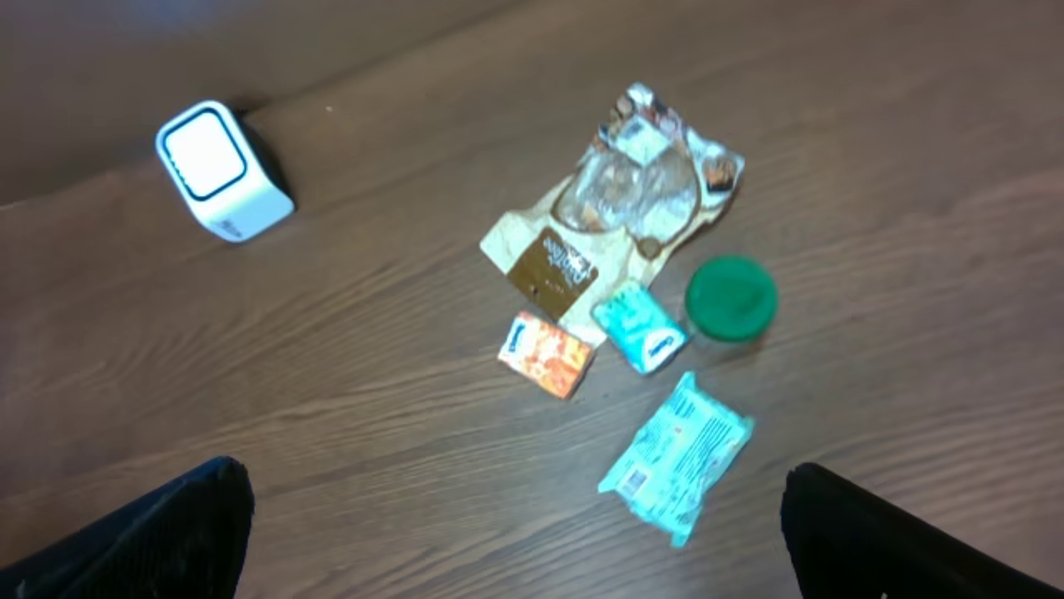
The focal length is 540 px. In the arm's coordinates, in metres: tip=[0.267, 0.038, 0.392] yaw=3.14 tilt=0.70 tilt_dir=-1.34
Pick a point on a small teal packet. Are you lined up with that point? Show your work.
Small teal packet: pixel (649, 335)
Spot straight below the gripper: (616, 446)
Gap right in the picture ≈ 0.032 m
Gap up in the picture ≈ 0.093 m
Picture right, in the arm's axes = (cos(yaw), sin(yaw)) = (cos(3.14), sin(3.14)) = (-1.000, 0.002)
Picture up, in the arm's axes = (-sin(yaw), cos(yaw)) = (-0.002, -1.000)
Move = gap right × picture right + gap up × picture up = 0.032 × (-1.000, 0.002) + 0.093 × (-0.002, -1.000) = (-0.032, -0.093) m
Target = tip + move = (0.267, 0.038) + (-0.032, -0.093) = (0.235, -0.055) m
Length of the move = √((-0.032)² + (-0.093)²) = 0.098 m
Lined up (within 0.02 m)? 0.098 ≥ 0.02, so no
